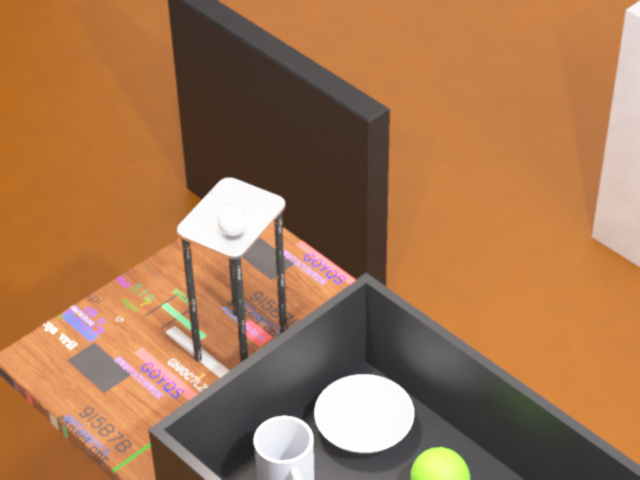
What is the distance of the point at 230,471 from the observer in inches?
83.49

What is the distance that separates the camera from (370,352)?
2.238m

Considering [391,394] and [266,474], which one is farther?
[391,394]

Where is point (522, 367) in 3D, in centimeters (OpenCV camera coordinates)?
(42.0, 26.4, 316.4)

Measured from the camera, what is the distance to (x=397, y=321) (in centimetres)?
213.8

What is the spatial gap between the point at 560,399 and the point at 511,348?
0.165 m

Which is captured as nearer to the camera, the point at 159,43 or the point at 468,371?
the point at 468,371

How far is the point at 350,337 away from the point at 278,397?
5.64 inches

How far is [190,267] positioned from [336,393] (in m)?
0.278

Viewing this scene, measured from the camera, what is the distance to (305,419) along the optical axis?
7.169 feet

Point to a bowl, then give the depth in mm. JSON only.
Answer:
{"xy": [364, 413], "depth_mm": 2186}

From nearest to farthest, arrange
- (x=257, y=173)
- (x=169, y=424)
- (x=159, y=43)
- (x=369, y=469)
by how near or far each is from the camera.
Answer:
(x=169, y=424), (x=369, y=469), (x=257, y=173), (x=159, y=43)

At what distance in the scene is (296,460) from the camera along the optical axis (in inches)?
79.20

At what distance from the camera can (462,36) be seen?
13.074ft

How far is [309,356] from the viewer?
213.7 centimetres

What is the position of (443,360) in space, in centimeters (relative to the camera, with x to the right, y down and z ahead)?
(17.0, 16.6, 210.0)

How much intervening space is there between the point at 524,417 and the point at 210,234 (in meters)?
0.488

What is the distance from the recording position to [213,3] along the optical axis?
3.151 meters
